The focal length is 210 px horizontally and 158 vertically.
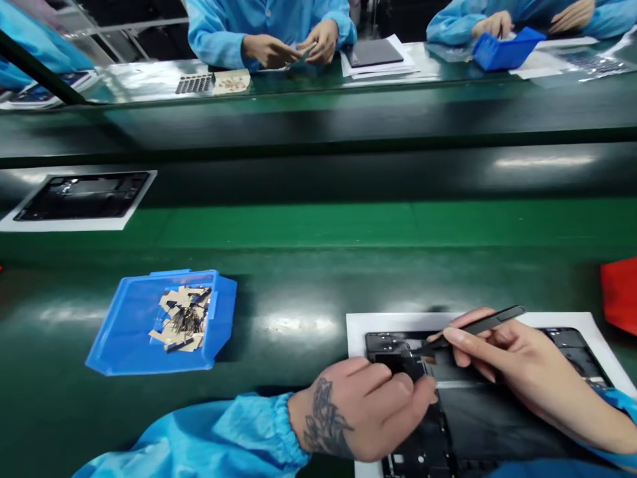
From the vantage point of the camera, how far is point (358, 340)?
0.833 ft

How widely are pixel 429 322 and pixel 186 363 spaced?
28.5cm

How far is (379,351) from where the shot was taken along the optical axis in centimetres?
24.4

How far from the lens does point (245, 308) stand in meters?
0.297

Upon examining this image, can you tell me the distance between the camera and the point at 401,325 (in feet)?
0.842

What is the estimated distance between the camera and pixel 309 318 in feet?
0.919

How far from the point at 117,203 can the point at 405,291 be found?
1.937ft

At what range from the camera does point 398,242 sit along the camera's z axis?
325mm

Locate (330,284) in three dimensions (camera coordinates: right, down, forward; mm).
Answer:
(18, 86, 300)

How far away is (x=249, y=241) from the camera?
0.362m

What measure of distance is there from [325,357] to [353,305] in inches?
3.37

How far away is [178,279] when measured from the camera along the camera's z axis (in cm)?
32.9

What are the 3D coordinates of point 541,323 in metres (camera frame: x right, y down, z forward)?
(0.264, 0.133, 0.239)

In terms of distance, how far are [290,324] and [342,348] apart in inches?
2.96

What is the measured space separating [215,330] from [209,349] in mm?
23

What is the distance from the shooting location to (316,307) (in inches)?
11.24

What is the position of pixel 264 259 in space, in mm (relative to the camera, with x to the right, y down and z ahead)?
(-86, 44, 338)
